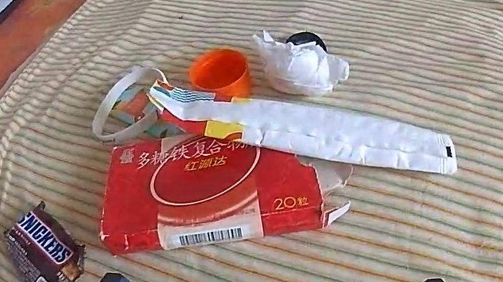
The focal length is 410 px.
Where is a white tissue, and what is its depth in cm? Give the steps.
Position in the image: (301, 70)
Edge pixels: (291, 93), (304, 43)
Span in pixels = sqrt((304 - 291)^2 + (93 - 43)^2) = 52 px
Actual span ≈ 3.7 cm
Depth = focal length * actual span / span in pixels = 410 * 3.7 / 52 = 29.2 cm
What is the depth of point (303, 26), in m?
0.35
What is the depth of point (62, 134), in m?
0.32
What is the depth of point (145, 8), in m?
0.41
